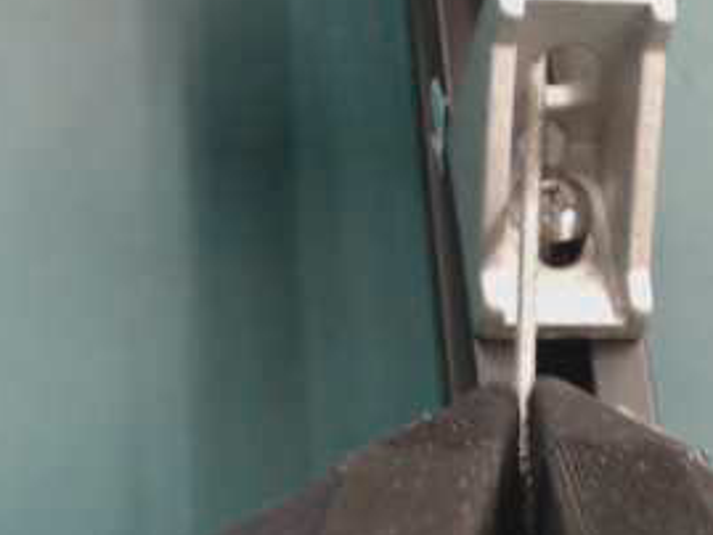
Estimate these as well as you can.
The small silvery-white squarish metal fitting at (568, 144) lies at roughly 186 millimeters from the camera.
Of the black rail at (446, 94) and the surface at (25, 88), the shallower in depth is the black rail at (446, 94).
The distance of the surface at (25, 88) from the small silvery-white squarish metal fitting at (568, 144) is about 82 millimeters.
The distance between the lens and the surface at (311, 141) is 233 millimeters.
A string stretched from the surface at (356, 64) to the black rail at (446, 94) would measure 49 millimeters.
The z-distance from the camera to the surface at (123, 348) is 211 millimeters.
